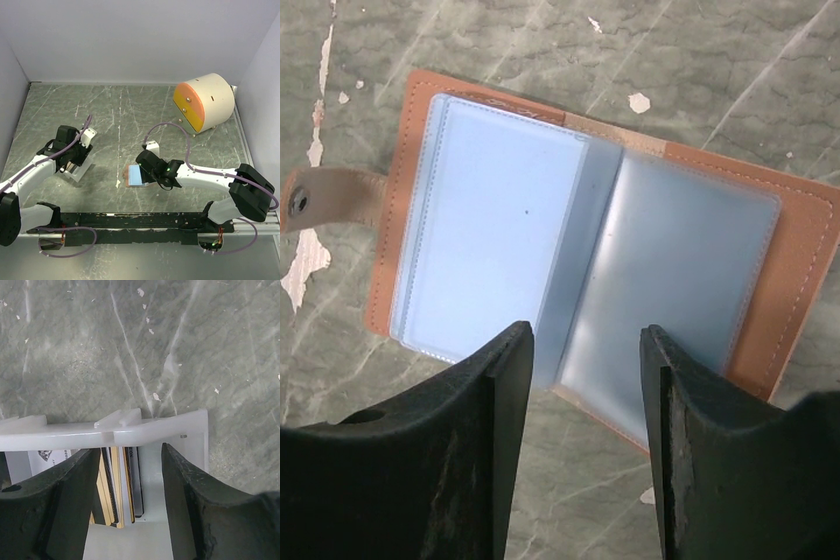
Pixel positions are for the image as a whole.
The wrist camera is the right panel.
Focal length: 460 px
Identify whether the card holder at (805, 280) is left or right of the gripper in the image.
Right
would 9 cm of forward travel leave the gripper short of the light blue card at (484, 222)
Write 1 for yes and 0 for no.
0
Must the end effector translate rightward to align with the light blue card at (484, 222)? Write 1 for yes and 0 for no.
0
